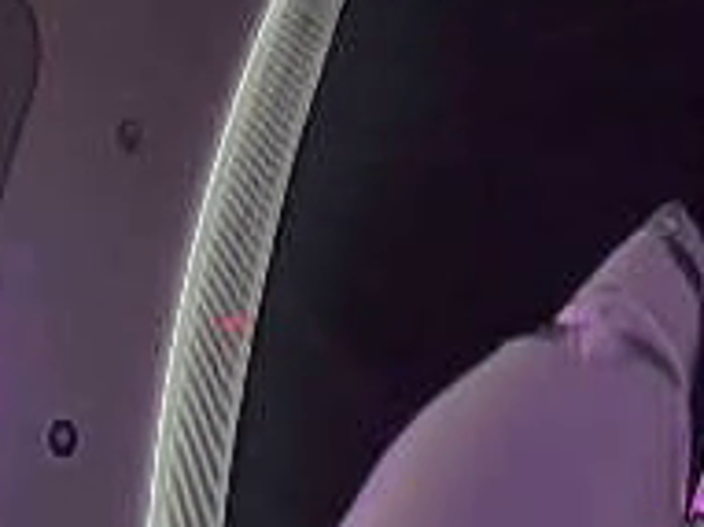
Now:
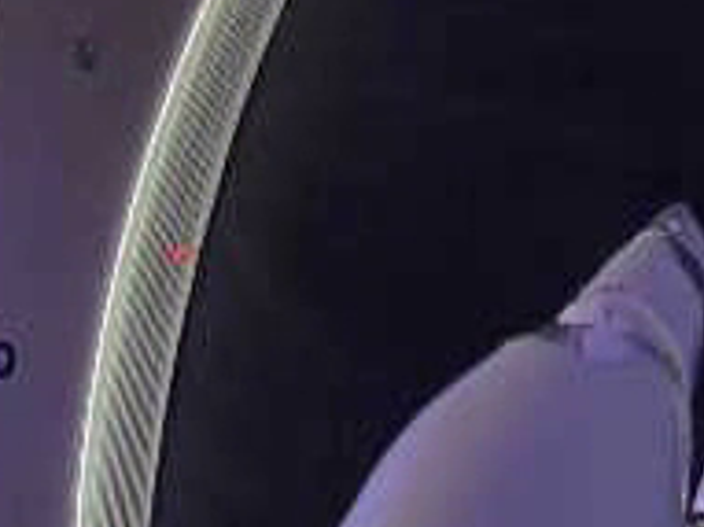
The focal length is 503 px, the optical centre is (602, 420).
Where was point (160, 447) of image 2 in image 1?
[225, 515]
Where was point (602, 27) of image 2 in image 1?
[650, 68]
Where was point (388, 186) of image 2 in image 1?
[442, 248]
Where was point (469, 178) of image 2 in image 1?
[526, 237]
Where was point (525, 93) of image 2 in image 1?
[576, 144]
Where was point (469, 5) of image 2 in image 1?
[510, 55]
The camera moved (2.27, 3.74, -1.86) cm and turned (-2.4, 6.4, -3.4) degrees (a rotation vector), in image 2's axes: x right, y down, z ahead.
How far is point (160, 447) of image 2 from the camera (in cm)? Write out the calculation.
In image 1: (225, 515)
Lens distortion: too large to triangulate
Estimated depth ≈ 95.3 cm
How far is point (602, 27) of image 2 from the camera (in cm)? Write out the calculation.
In image 1: (650, 68)
Lens distortion: too large to triangulate
Estimated depth ≈ 69.1 cm
